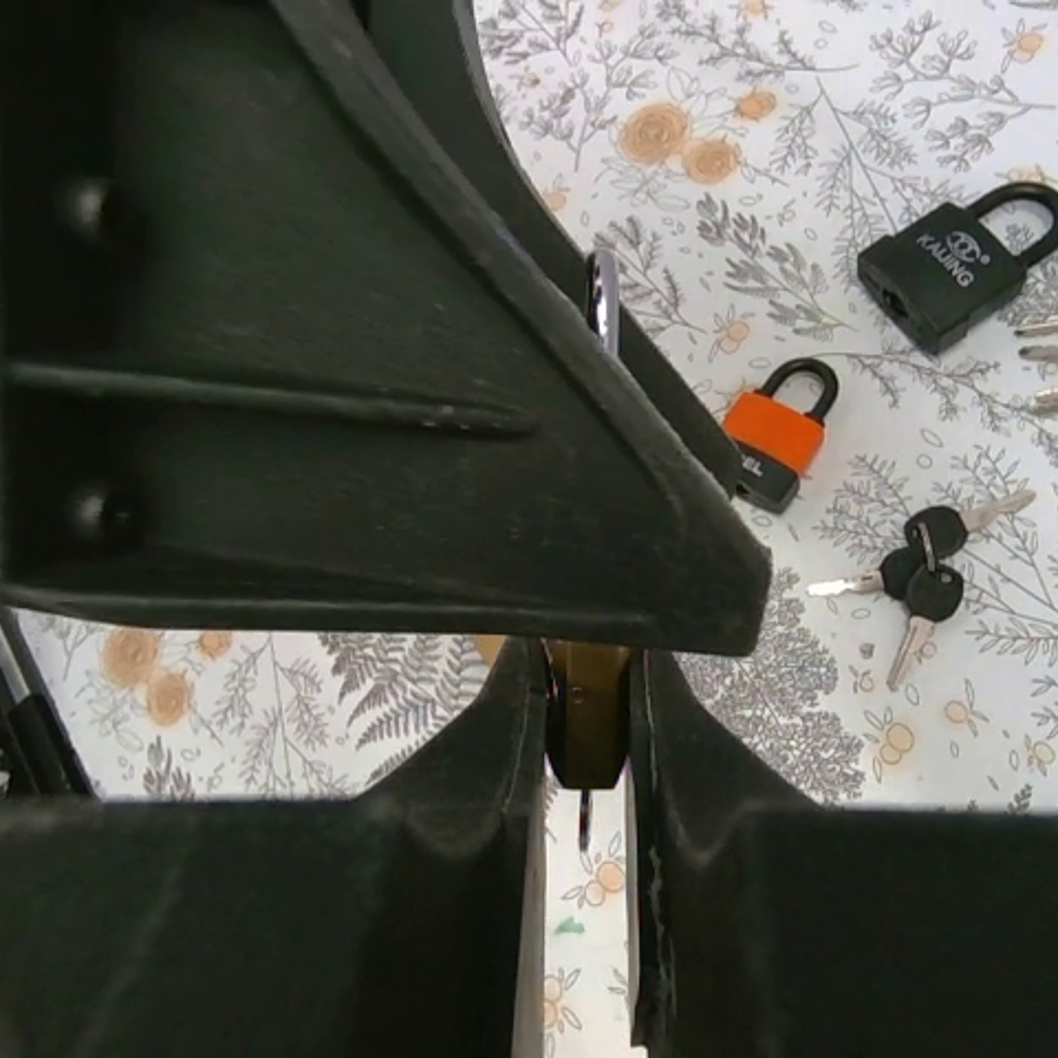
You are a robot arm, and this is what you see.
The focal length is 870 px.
the padlock @ [942, 274] length estimate ... 3.6 in
depth of the padlock @ [942, 274] ... 14.5 in
